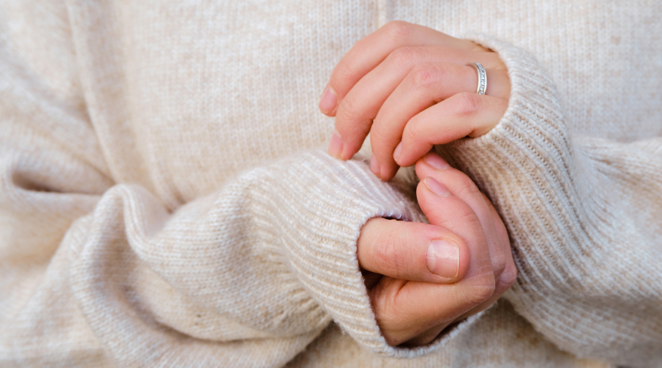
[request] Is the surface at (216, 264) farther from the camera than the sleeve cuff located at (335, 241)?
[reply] Yep
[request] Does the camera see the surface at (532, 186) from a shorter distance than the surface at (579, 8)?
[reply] Yep
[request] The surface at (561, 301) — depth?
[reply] It's about 0.238 m away.
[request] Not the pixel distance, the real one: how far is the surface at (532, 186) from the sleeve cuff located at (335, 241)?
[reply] My estimate is 0.088 m.
